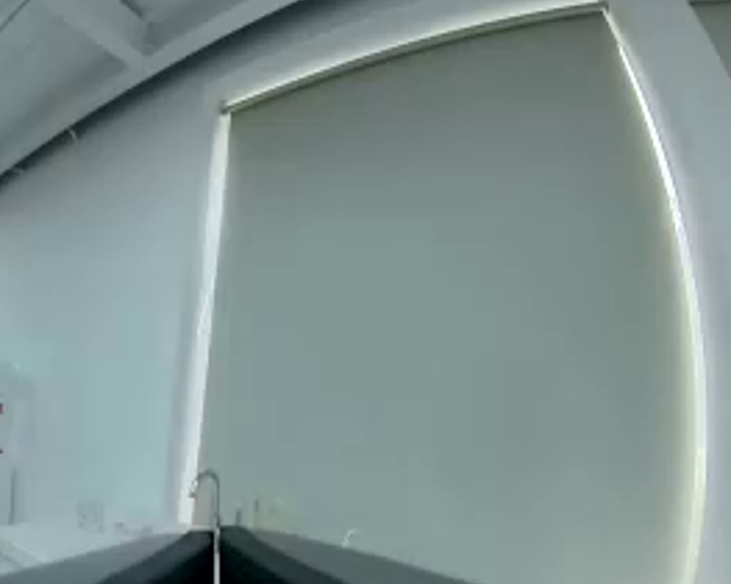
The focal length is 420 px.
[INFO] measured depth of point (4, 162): 78in
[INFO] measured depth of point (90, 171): 72in
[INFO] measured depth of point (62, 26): 57in
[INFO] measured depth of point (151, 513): 49in
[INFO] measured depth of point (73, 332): 63in
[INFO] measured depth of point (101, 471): 54in
